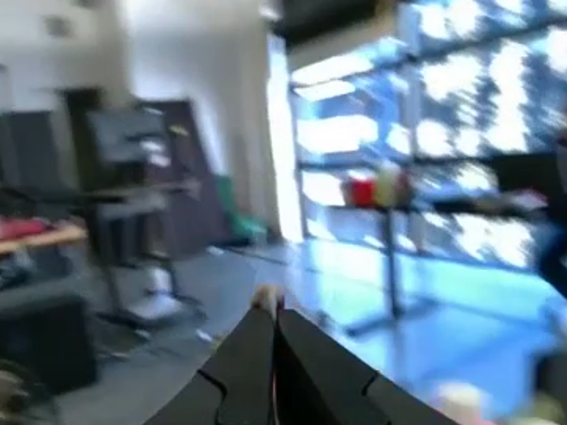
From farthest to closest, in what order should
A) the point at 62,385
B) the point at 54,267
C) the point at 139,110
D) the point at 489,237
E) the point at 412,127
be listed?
the point at 412,127
the point at 489,237
the point at 139,110
the point at 54,267
the point at 62,385

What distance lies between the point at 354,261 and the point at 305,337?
14.883 ft

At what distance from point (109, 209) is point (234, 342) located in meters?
3.202

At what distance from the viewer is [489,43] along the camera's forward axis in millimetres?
3656

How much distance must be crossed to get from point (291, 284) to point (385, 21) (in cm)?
219.1

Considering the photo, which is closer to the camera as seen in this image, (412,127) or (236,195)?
(412,127)

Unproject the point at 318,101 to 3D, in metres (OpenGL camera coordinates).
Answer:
(0.313, 1.063, -5.031)

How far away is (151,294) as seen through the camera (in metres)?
3.606

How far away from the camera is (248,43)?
5.164 meters

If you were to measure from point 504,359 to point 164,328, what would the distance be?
1.995 meters

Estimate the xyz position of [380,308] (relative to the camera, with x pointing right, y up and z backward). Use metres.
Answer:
(0.626, -0.631, -3.393)

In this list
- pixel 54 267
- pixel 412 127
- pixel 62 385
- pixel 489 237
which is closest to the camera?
pixel 62 385

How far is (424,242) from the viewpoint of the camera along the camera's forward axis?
4370 millimetres

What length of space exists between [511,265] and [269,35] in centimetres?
316.0

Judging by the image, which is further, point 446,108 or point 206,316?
point 446,108

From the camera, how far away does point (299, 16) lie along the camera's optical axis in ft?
16.212

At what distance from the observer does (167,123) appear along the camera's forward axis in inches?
130.98

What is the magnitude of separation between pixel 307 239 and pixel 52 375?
3.323 metres

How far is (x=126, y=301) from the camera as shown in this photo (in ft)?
11.498

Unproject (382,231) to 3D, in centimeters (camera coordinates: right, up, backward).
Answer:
(58.3, -11.8, -315.1)

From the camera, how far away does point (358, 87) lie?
4.586m

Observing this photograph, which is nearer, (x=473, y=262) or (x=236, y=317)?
(x=236, y=317)

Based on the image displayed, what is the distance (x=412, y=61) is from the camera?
13.488ft
